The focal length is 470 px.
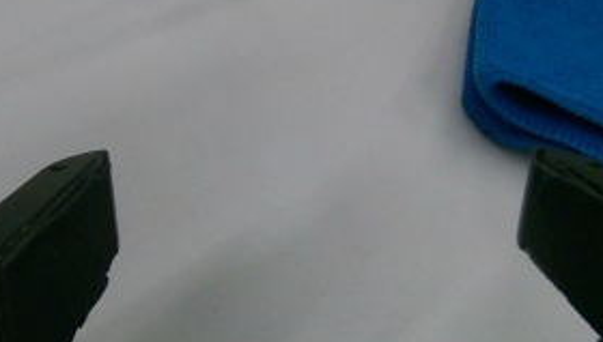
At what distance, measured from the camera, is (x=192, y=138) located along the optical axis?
0.530ft

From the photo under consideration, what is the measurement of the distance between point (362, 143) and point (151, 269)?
85mm

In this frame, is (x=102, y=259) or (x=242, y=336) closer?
(x=102, y=259)

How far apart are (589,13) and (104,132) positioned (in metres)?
0.216

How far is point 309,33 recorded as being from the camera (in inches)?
7.89

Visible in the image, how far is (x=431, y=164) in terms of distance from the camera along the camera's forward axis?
17.1 centimetres

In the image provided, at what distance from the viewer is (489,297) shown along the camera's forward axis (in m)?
0.147

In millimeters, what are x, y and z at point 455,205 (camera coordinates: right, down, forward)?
(52, 11, 163)

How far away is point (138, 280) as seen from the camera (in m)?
0.132

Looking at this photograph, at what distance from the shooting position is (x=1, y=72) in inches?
6.49

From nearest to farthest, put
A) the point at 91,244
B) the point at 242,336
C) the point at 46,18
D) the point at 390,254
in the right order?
the point at 91,244, the point at 242,336, the point at 390,254, the point at 46,18

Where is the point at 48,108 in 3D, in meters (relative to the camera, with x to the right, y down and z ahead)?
(-0.090, -0.022, 0.159)

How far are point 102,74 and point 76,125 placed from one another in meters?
0.025

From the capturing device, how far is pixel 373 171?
0.543 feet

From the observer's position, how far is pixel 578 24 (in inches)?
8.30

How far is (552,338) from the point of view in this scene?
14.2 cm

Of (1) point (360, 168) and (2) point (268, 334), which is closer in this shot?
(2) point (268, 334)

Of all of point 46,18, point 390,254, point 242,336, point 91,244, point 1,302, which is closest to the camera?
point 1,302

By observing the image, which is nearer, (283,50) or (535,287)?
(535,287)

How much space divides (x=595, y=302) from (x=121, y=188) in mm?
126

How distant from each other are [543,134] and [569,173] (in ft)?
0.323

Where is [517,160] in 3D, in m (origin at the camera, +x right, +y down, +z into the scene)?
(0.080, -0.004, 0.178)

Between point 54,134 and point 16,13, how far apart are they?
69 millimetres
